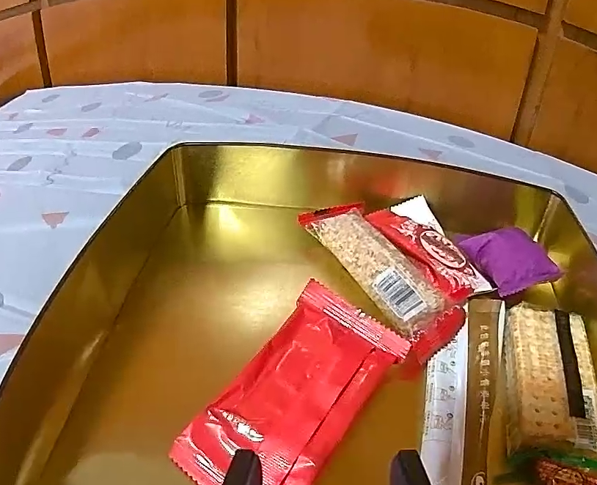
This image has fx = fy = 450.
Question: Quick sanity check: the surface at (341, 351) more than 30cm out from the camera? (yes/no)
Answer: no

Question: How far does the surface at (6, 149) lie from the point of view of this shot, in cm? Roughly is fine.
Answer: 47cm

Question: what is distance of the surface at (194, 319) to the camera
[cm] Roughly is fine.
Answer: 24cm

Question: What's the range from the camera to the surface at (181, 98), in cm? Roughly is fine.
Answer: 54cm

